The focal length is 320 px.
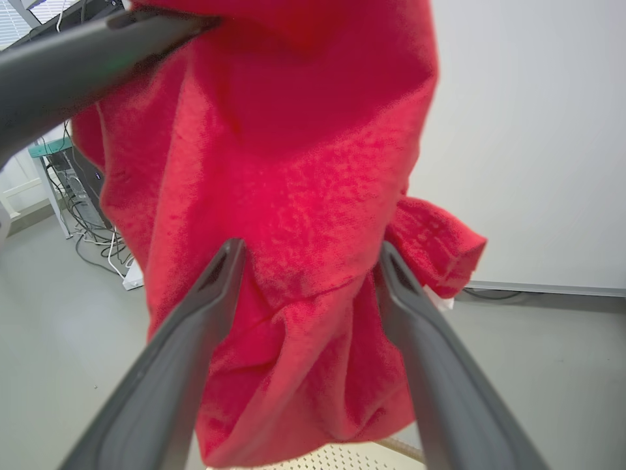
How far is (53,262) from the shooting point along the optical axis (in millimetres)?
1528

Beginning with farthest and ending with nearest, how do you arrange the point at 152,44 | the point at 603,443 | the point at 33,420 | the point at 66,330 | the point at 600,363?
the point at 66,330 > the point at 33,420 > the point at 600,363 > the point at 603,443 > the point at 152,44

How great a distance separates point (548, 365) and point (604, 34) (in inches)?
21.85

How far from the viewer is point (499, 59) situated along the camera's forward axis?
1.617ft

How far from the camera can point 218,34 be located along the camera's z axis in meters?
0.10

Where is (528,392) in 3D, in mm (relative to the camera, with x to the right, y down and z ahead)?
(381, 279, 555)

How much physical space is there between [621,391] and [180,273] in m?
0.74

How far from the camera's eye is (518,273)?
66.4 centimetres

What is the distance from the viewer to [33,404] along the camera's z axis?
30.70 inches

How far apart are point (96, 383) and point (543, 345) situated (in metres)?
1.04

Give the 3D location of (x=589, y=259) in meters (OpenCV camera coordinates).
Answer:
(0.528, 0.047, 0.595)

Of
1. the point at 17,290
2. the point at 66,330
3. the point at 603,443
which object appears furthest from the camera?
the point at 17,290

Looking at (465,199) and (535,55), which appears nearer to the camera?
(535,55)

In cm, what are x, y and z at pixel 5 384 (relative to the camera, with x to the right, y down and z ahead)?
(-88.2, 42.8, 86.9)

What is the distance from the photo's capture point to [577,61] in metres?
0.46

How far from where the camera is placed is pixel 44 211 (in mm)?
2076

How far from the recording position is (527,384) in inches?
22.35

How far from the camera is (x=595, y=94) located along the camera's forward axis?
469 mm

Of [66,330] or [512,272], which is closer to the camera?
[512,272]

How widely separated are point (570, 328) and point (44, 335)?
148.8 centimetres

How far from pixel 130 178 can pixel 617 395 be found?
2.489 feet

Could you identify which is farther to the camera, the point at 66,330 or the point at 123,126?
the point at 66,330

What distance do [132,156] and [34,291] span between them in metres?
1.67
